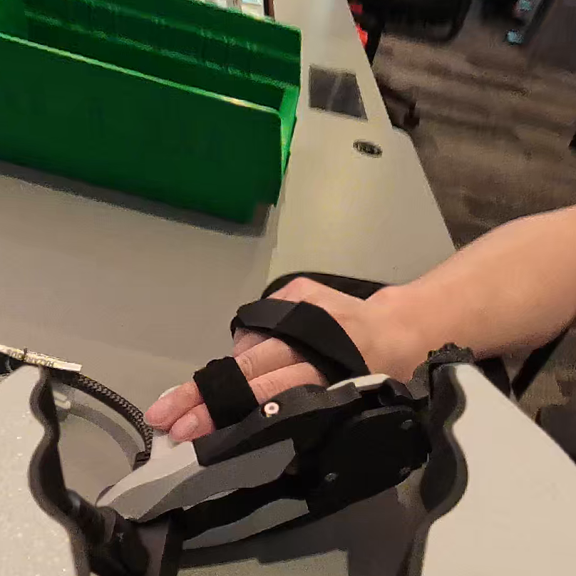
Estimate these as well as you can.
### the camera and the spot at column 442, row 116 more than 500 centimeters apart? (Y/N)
N

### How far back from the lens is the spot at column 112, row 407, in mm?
308

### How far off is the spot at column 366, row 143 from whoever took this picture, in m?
0.724

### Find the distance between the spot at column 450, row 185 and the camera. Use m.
2.429

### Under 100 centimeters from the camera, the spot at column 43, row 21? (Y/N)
Y

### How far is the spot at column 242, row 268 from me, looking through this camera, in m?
0.470

